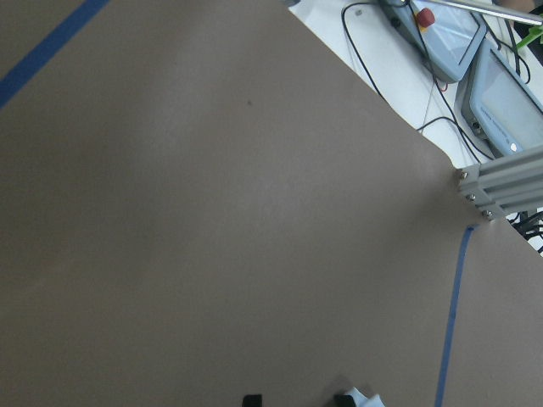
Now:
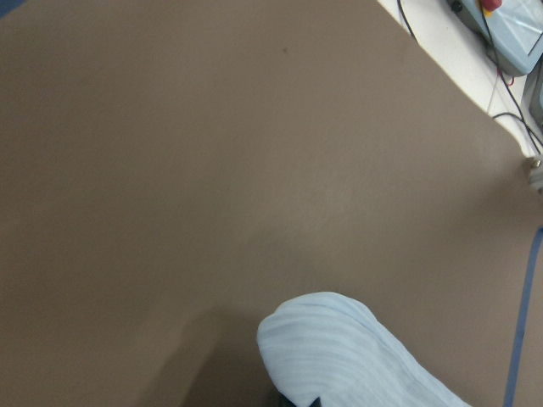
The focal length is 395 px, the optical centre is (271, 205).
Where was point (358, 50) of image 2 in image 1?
[312, 92]
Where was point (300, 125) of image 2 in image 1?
[269, 167]
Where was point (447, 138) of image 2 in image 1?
[389, 160]
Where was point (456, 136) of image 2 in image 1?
[396, 157]
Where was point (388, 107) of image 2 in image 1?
[339, 140]
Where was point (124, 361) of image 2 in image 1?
[149, 379]
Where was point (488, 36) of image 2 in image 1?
[423, 50]
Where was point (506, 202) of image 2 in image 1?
[439, 208]
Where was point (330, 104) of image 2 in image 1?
[292, 145]
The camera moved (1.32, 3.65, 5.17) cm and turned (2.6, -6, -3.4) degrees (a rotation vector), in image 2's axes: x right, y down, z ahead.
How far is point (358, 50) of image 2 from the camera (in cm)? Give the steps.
Match in image 1: (312, 92)
Lens distortion: small
Without the rotation = (312, 92) rotated by (-2.6, 6, 3.4) degrees = (360, 113)
Shift in y = 113 - 50 = 63 px
Pixels from centre = 113 - 205 = -92 px
Depth = (focal length * move down - pixels from centre * move ahead) / shift = (395 * 3.65 - (-92) * 5.17) / 63 = (1441.75 - (-475.64)) / 63 = 1917.39 / 63 = 30.4 cm
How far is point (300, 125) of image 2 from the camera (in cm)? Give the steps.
Match in image 1: (269, 167)
Lens distortion: small
Without the rotation = (269, 167) rotated by (-2.6, 6, 3.4) degrees = (312, 186)
Shift in y = 186 - 125 = 61 px
Pixels from centre = 186 - 205 = -19 px
Depth = (focal length * move down - pixels from centre * move ahead) / shift = (395 * 3.65 - (-19) * 5.17) / 61 = (1441.75 - (-98.23)) / 61 = 1539.98 / 61 = 25.2 cm
